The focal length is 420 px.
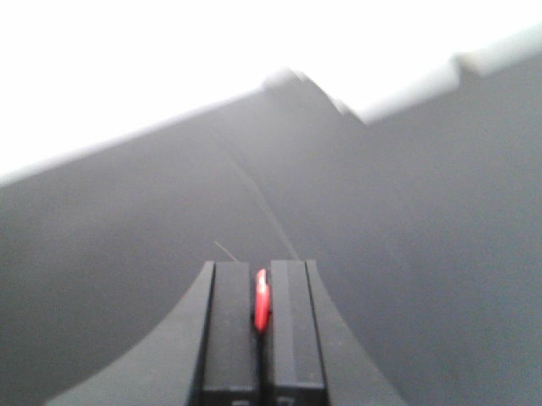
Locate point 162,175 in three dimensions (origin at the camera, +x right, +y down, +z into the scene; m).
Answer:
(-0.128, -0.009, 0.537)

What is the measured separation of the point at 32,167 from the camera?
0.622m

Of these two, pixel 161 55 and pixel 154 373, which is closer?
pixel 154 373

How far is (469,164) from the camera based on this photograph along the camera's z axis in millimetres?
396

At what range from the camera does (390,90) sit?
48.1 centimetres

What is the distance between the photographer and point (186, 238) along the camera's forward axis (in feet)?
1.373

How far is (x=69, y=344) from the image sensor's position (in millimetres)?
345

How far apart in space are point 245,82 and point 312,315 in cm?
59.4

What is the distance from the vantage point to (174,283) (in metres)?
0.371

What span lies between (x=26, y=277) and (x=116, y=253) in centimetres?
9.8

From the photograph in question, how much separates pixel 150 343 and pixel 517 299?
0.901 feet

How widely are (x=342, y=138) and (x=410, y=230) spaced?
17.1 centimetres

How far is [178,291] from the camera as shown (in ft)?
1.190

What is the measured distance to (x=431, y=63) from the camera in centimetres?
46.8

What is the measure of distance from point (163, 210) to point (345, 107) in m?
0.256

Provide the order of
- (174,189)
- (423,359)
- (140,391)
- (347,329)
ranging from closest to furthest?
1. (140,391)
2. (347,329)
3. (423,359)
4. (174,189)

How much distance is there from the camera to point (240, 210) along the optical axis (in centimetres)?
43.4

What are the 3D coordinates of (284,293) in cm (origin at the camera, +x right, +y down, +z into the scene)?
(0.6, 2.7, 10.3)

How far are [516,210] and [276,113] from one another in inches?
13.14

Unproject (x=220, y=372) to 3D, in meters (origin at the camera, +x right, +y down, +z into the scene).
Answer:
(-0.008, 0.037, 0.082)

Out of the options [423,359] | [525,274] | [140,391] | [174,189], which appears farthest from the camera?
[174,189]

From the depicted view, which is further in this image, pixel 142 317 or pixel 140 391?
pixel 142 317

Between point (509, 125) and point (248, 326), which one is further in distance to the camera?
point (509, 125)
